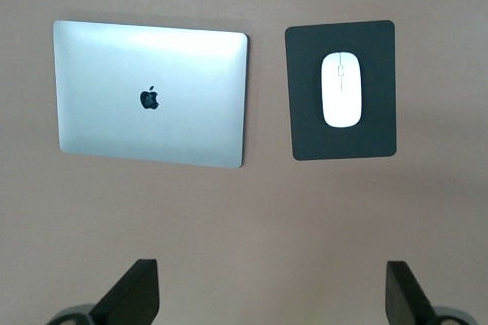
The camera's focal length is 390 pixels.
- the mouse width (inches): 2
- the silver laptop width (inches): 8
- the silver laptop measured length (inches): 12
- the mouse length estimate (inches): 4
